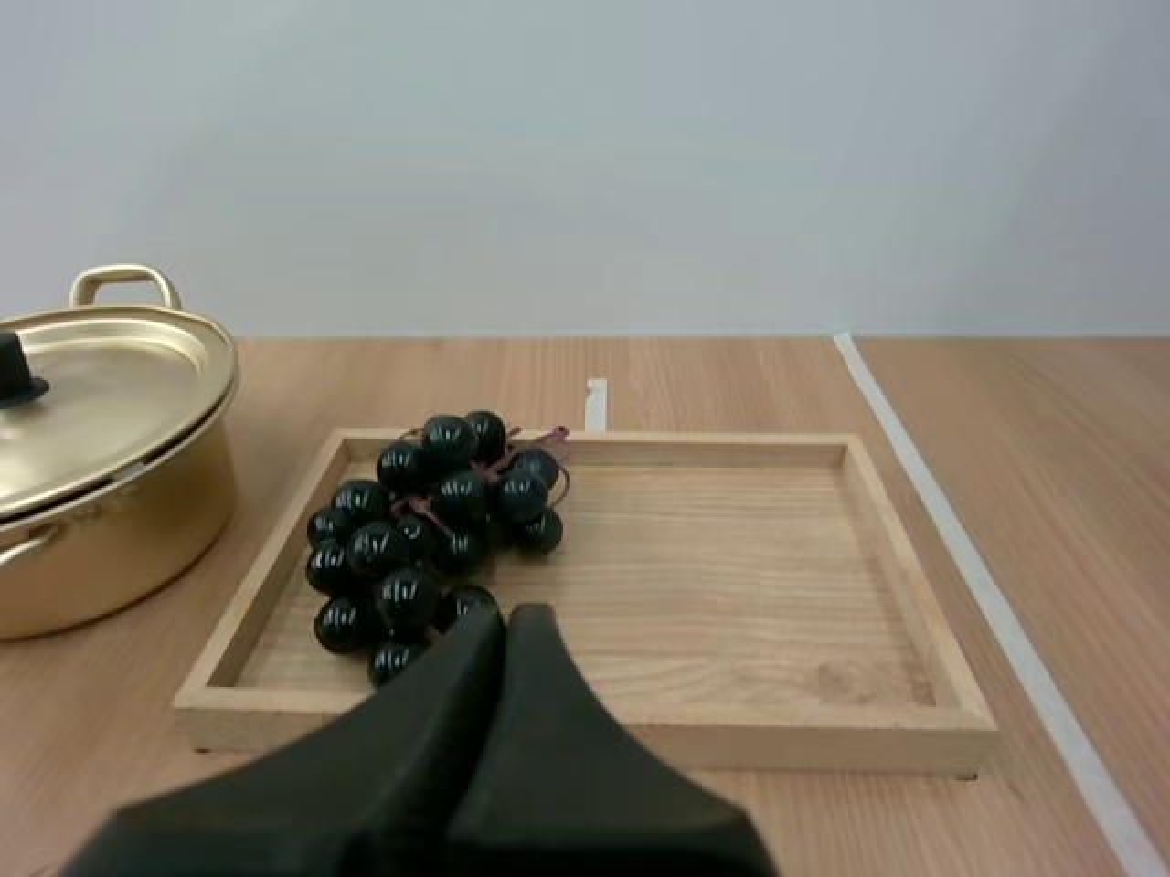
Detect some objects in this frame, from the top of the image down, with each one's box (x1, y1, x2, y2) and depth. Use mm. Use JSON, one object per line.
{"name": "gold pot", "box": [0, 265, 238, 639], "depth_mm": 247}
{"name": "black grape bunch", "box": [305, 411, 570, 687], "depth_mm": 234}
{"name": "wooden tray", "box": [176, 429, 996, 775], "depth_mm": 279}

